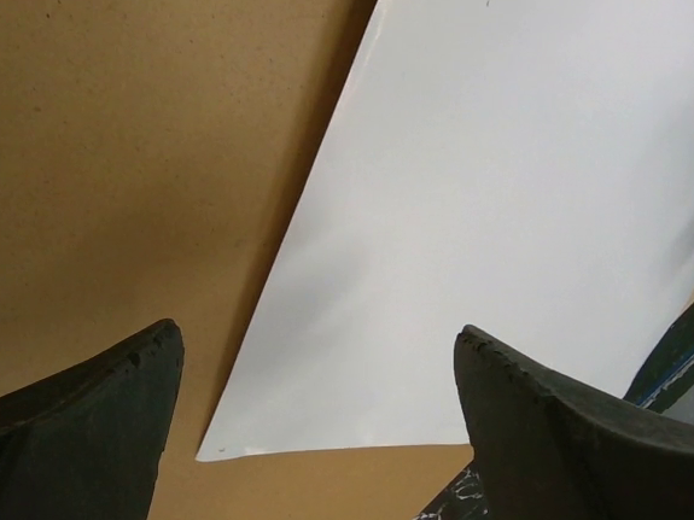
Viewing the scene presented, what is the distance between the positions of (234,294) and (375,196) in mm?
66

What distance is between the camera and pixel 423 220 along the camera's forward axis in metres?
0.221

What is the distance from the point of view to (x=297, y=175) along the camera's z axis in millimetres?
182

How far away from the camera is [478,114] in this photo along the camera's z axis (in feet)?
0.698

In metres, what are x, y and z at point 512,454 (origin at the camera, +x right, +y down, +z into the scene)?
(0.033, 0.039, 0.104)

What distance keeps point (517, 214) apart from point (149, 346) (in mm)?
189

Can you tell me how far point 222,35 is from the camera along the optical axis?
5.85 inches

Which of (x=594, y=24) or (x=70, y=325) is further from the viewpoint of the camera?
(x=594, y=24)

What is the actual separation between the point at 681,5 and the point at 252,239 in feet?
0.729

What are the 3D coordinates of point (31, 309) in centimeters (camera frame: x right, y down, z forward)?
(-9.8, 1.5, 15.8)

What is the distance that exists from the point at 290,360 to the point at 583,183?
6.77 inches

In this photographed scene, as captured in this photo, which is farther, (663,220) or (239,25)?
(663,220)

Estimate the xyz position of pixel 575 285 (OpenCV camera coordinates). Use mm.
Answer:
(132, 15, 307)

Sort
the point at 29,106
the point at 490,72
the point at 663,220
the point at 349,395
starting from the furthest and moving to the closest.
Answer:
1. the point at 663,220
2. the point at 349,395
3. the point at 490,72
4. the point at 29,106

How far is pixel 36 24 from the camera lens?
126 mm

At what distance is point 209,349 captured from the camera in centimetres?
19.7

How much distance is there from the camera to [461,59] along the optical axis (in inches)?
7.77

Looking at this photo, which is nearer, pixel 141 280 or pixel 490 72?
pixel 141 280

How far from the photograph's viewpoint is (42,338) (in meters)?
0.164

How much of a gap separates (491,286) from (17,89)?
0.707ft

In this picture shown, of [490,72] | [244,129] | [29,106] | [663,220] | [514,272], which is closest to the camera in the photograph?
[29,106]

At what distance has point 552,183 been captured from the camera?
0.842 feet

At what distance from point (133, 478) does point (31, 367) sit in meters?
0.082
